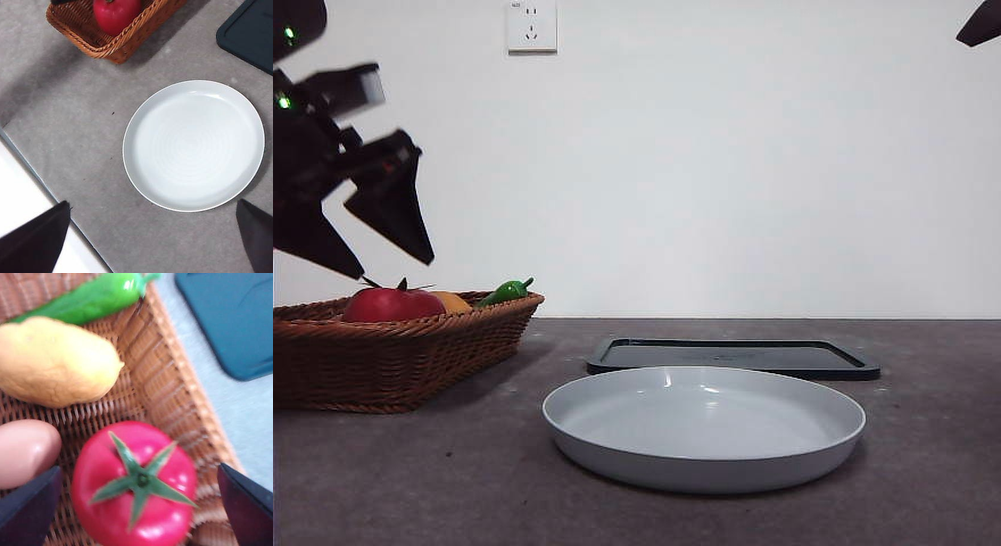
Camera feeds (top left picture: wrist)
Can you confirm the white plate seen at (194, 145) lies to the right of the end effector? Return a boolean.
true

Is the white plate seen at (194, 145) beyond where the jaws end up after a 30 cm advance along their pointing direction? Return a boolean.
false

